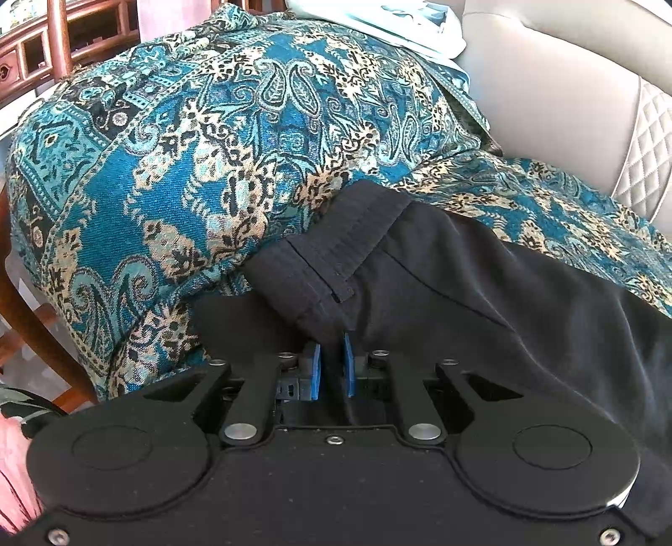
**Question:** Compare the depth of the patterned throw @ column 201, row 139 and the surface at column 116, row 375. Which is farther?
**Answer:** The patterned throw @ column 201, row 139

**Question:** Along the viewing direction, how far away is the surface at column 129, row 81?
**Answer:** 16.0 centimetres

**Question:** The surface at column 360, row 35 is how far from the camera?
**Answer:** 35.4 centimetres

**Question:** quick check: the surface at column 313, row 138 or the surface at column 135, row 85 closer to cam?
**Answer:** The surface at column 135, row 85

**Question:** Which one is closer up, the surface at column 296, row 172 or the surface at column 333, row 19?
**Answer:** The surface at column 296, row 172

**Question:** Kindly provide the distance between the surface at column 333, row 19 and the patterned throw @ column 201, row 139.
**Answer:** 33.4 centimetres

